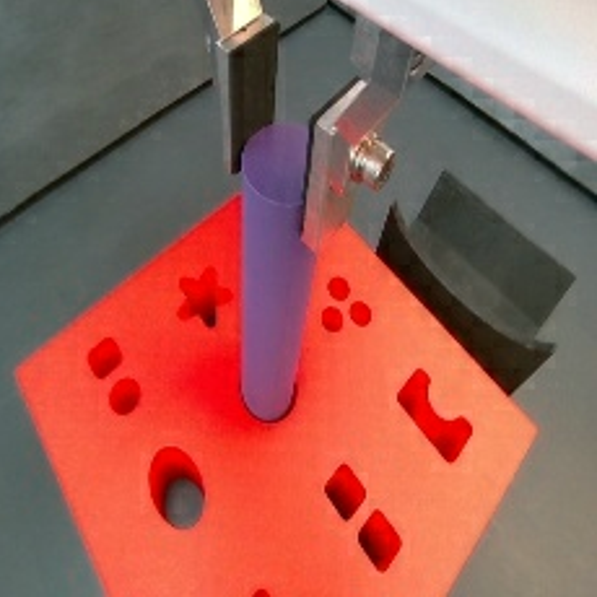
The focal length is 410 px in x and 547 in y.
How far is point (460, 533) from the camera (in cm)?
21.2
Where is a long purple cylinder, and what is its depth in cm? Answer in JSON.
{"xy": [276, 268], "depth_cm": 15.3}
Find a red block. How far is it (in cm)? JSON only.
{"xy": [395, 452], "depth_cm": 23.0}
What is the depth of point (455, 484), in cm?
22.3
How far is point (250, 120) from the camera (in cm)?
14.2
